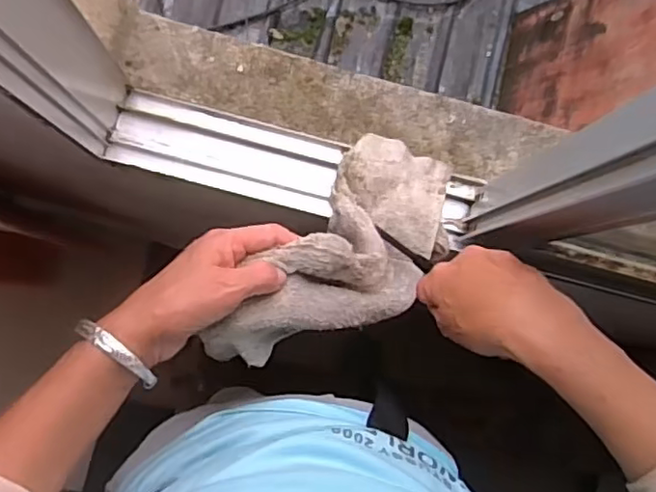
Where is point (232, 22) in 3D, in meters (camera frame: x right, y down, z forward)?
(-0.337, -0.798, 2.292)

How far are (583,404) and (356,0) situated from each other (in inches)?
87.80

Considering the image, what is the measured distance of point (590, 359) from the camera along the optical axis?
34.1 centimetres

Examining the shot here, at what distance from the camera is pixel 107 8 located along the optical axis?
52.0 cm

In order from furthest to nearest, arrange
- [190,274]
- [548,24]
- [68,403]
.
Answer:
[548,24] → [190,274] → [68,403]

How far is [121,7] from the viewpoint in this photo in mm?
546

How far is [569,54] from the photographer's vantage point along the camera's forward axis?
205.5 cm

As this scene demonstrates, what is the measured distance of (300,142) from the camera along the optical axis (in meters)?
0.580

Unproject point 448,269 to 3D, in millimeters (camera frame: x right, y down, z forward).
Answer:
(81, 16, 422)

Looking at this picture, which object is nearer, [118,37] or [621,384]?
[621,384]

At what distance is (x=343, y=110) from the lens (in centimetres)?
59.6

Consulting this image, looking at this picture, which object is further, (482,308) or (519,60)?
(519,60)

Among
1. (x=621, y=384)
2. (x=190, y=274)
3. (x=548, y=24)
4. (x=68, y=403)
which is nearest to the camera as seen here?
(x=621, y=384)

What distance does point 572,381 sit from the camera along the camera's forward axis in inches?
13.27

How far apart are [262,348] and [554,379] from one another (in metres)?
0.220

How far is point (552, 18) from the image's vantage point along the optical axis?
2.163 metres

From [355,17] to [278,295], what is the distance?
81.71 inches

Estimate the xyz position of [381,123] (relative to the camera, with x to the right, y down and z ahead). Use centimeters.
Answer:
(5.1, -11.3, 59.4)

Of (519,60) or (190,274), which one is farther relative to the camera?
(519,60)

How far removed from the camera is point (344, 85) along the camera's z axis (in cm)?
60.0

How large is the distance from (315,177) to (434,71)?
1.893 metres

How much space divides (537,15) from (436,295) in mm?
2110

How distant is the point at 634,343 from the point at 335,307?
0.700 m
